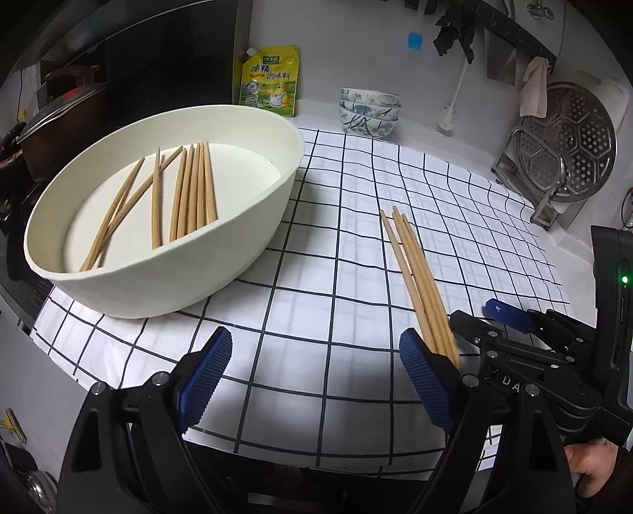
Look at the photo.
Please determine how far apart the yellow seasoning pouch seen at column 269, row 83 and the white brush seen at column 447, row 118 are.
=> Around 41.2 centimetres.
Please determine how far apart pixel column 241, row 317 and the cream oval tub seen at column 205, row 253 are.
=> Around 6.6 centimetres.
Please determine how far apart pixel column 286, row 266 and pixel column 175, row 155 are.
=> Around 22.5 centimetres.
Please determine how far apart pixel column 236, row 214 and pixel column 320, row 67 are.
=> Around 49.3 centimetres.
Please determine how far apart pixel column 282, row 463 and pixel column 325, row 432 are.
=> Around 3.3 centimetres.
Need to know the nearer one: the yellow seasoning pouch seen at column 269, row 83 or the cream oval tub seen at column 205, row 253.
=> The cream oval tub is closest.
